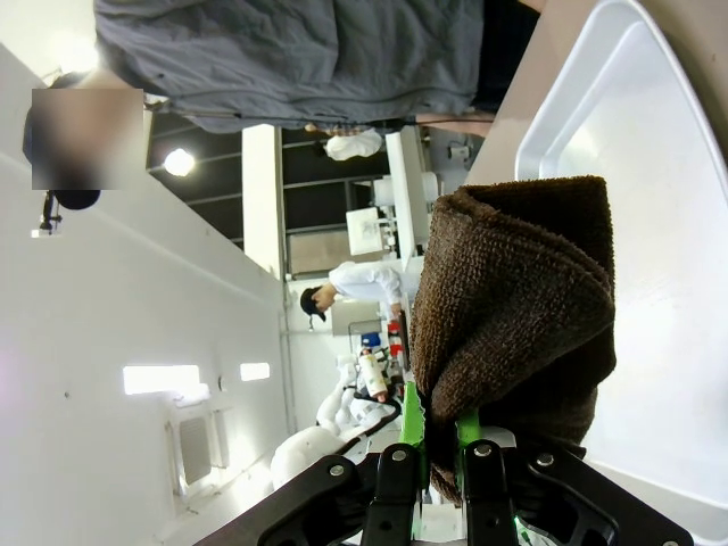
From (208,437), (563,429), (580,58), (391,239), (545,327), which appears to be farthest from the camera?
(391,239)

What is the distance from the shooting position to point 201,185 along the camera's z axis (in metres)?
5.928

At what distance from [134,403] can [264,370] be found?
2.619m

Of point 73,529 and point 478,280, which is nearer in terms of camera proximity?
point 478,280

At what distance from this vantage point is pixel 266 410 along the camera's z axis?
4.533m

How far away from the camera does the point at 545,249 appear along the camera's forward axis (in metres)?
0.091

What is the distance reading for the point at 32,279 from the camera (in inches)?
58.46

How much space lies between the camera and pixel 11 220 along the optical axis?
136.7 centimetres

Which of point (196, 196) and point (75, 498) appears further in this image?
point (196, 196)

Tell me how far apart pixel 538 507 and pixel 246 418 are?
163.73 inches

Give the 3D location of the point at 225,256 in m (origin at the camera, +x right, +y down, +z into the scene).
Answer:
(-1.352, -0.296, 4.103)

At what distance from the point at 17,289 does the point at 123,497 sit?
1224mm

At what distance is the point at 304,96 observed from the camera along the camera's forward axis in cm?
58.9

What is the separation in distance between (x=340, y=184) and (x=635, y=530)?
6320mm

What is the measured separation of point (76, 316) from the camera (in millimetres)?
1786

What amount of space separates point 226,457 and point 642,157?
3.638 metres

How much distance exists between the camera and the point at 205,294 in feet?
11.406

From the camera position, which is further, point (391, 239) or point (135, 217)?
point (391, 239)

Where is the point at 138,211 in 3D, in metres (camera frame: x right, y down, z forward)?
(-1.497, -0.507, 2.535)

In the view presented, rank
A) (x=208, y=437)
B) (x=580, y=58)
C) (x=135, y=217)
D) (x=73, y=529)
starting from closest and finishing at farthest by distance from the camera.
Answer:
1. (x=580, y=58)
2. (x=73, y=529)
3. (x=135, y=217)
4. (x=208, y=437)

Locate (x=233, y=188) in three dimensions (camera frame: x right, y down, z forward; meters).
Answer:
(-1.863, -1.457, 5.935)

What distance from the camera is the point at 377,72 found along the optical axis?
21.66 inches

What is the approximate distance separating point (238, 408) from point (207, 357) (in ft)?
2.398
